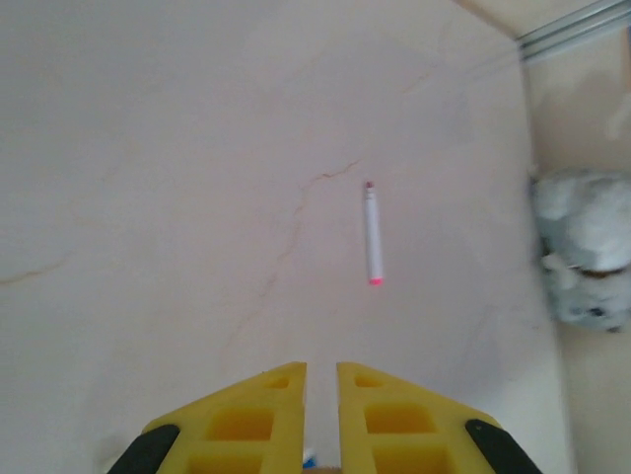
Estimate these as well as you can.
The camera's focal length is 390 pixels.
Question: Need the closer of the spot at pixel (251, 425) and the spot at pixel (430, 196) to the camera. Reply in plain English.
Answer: Closer: the spot at pixel (251, 425)

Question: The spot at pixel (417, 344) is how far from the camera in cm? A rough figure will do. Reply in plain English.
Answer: Estimated at 36 centimeters.

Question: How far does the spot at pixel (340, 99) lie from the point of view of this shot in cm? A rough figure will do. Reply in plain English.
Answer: The depth is 33 centimeters.

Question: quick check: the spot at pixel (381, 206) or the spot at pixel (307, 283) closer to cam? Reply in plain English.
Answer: Closer: the spot at pixel (307, 283)

